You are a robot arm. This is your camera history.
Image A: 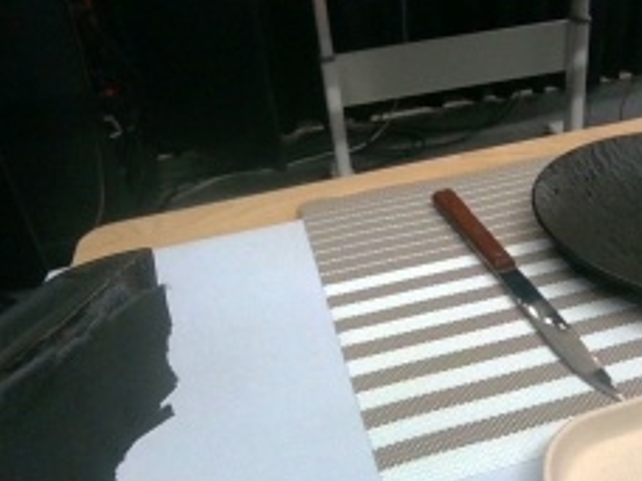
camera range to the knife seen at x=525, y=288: 0.32 meters
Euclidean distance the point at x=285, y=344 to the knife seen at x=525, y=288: 0.13 meters
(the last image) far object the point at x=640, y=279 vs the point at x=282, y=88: the point at x=282, y=88
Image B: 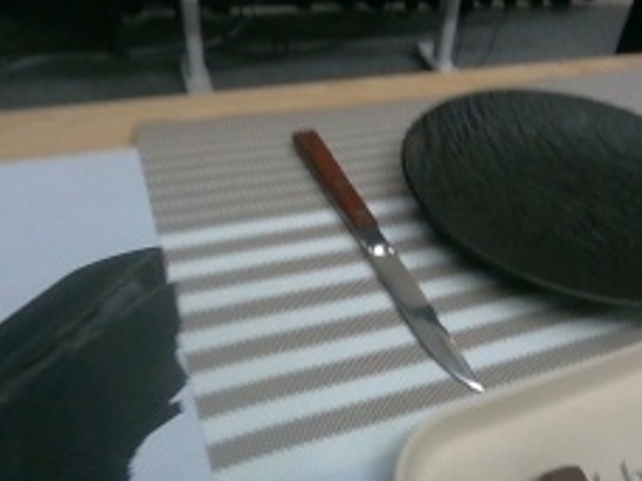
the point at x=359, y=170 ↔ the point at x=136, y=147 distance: 0.13 meters
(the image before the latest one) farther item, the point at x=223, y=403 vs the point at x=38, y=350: the point at x=223, y=403
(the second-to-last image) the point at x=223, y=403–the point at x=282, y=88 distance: 1.86 meters
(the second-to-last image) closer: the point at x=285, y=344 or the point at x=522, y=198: the point at x=285, y=344
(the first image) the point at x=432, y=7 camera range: 1.98 meters
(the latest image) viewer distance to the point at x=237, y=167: 0.37 meters
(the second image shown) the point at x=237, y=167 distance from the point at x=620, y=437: 0.25 meters
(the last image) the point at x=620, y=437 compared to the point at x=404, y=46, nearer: the point at x=620, y=437
